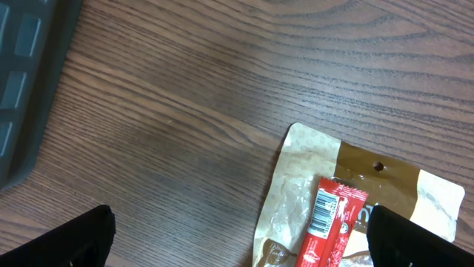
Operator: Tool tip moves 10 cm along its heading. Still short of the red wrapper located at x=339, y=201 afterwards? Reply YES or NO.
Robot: NO
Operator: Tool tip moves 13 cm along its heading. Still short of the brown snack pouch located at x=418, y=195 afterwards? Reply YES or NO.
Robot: NO
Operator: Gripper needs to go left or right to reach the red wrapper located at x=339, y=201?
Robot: right
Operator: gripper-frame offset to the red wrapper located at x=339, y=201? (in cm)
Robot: 7.3 to the right / 4.6 down / 6.2 forward
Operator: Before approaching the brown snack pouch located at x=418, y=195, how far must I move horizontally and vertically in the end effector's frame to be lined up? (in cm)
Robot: 14.4 to the right / 5.5 down
